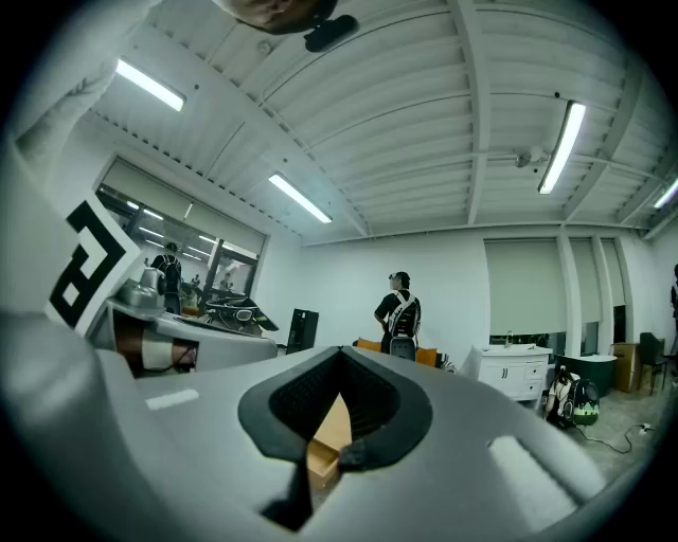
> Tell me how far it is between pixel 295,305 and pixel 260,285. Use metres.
1.00 m.
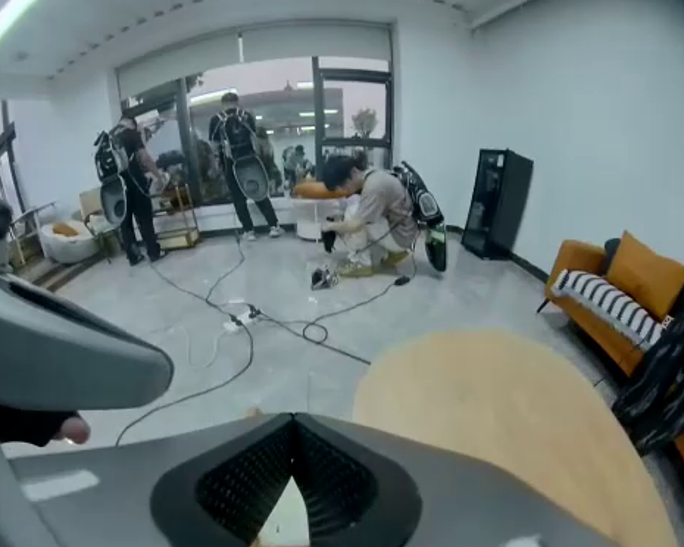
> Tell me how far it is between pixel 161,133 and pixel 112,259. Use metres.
1.87 m.
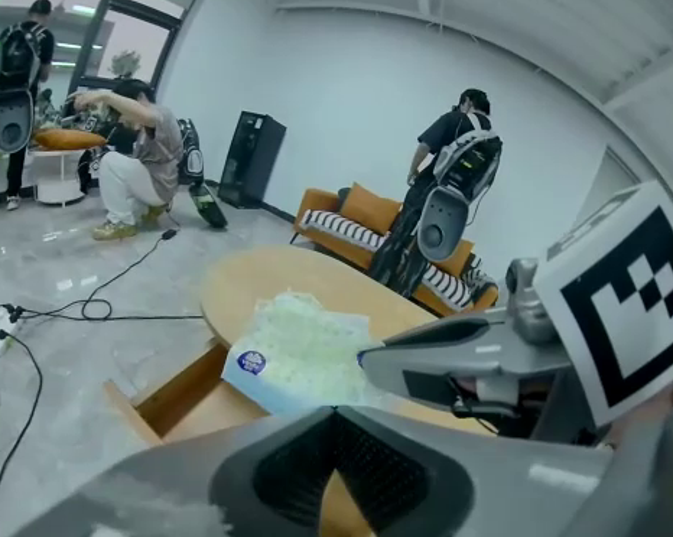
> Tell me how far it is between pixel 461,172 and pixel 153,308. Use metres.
1.71 m.
